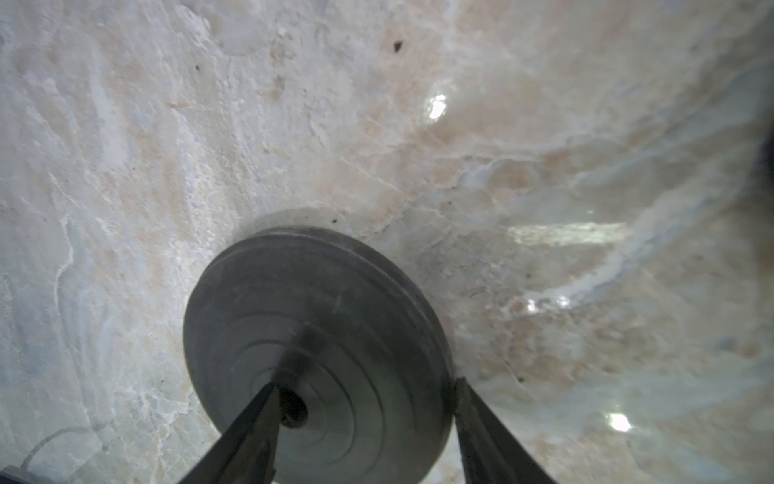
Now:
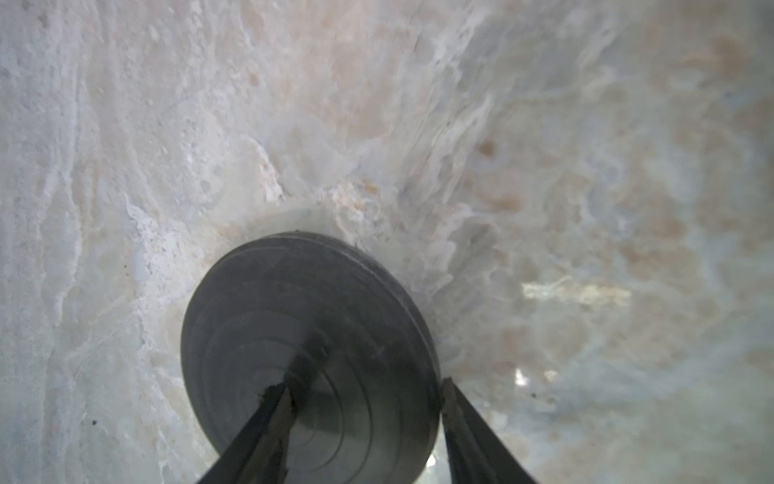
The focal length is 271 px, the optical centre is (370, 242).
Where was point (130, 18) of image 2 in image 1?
out of view
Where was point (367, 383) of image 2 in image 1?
moved
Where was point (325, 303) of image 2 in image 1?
moved
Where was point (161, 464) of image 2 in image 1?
[65, 223]
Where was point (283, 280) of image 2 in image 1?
moved
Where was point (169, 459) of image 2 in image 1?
[71, 211]
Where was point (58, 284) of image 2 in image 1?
out of view
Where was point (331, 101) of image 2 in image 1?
out of view
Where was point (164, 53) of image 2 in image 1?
out of view
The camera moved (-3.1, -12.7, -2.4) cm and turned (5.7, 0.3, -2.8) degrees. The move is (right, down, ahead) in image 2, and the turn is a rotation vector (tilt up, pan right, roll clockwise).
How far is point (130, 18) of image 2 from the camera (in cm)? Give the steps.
In image 1: out of view, so can't triangulate
Depth ≈ 11.5 cm
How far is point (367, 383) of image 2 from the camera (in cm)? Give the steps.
In image 1: it moved, so can't triangulate
Depth ≈ 9.1 cm
